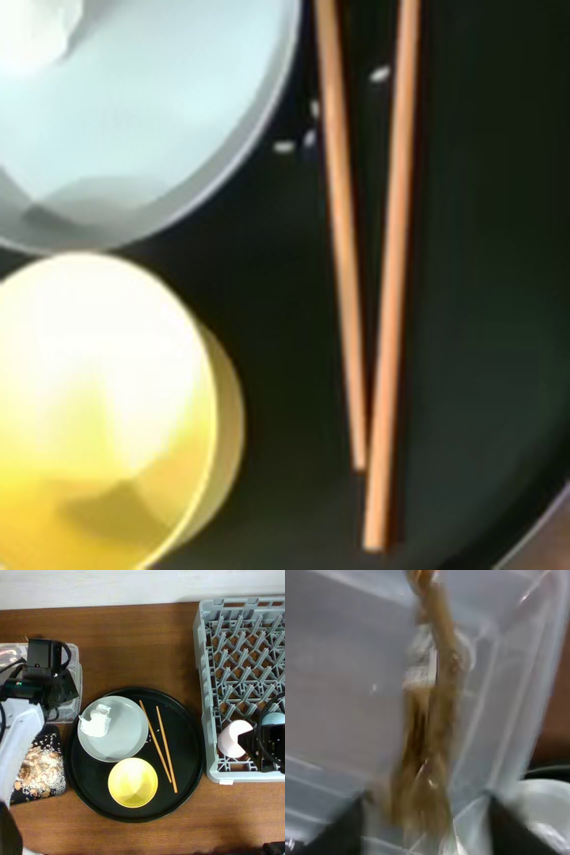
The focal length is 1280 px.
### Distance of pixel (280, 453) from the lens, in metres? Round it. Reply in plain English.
Close to 0.47 meters.

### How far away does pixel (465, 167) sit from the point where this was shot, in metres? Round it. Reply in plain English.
Pixel (465, 167) sits about 0.46 meters away.

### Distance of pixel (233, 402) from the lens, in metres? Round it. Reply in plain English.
The camera is 0.46 meters from pixel (233, 402).

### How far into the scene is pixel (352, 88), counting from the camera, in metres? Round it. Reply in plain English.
Maybe 0.48 meters.

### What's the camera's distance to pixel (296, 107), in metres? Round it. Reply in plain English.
0.49 meters from the camera.

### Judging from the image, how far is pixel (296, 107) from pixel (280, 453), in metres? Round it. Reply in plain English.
0.13 meters

